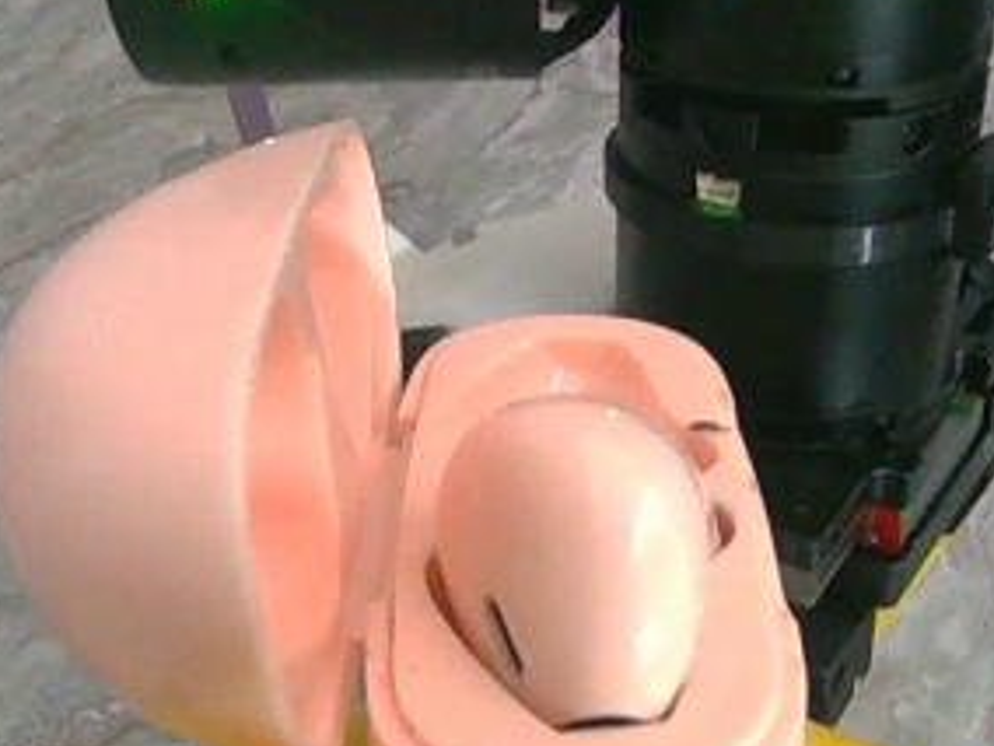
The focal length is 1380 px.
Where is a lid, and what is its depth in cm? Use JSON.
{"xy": [180, 450], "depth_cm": 6.3}
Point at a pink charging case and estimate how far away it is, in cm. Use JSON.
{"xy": [572, 730], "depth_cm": 5.9}
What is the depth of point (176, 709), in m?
0.068
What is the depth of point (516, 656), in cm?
6.1
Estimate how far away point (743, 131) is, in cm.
19.5
